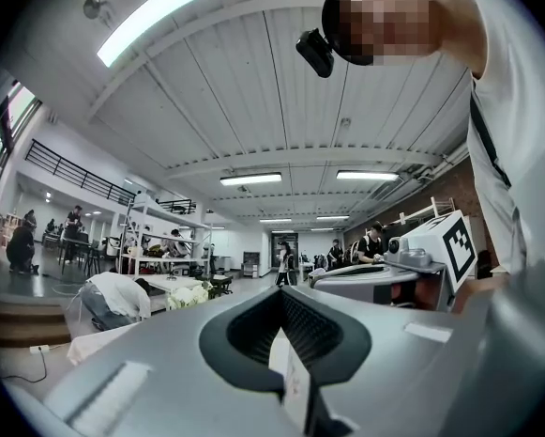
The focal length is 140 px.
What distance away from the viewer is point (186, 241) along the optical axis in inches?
112.14

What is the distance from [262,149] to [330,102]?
1.295m

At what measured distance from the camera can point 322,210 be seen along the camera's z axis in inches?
184.14

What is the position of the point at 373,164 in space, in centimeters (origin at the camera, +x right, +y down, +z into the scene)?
(203.4, -109.2, 238.1)

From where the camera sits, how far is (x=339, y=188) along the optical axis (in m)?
3.561

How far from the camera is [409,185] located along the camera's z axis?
2648mm

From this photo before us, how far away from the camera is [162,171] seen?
2.638 metres

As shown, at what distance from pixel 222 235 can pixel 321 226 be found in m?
3.613

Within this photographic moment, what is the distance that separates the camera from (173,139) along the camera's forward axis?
75.61 inches

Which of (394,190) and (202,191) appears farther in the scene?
(202,191)

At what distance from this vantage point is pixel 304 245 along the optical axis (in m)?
5.231

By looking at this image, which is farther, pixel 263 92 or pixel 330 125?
pixel 330 125

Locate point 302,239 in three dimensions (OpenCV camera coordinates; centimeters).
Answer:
(112.9, 78.4, 525.8)

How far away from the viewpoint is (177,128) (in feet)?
5.612

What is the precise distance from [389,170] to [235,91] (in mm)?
3192

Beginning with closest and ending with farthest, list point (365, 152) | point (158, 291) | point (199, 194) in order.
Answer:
point (365, 152)
point (158, 291)
point (199, 194)

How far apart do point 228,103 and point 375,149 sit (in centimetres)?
238.3

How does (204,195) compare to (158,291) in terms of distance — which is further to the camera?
(204,195)

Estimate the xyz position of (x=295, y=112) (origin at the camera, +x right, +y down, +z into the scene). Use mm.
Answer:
(270, -1351, 1547)

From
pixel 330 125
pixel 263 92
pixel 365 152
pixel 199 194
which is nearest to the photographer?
pixel 263 92

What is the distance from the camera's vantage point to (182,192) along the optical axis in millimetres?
3293

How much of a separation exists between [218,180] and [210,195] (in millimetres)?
1039

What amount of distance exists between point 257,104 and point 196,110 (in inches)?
31.56
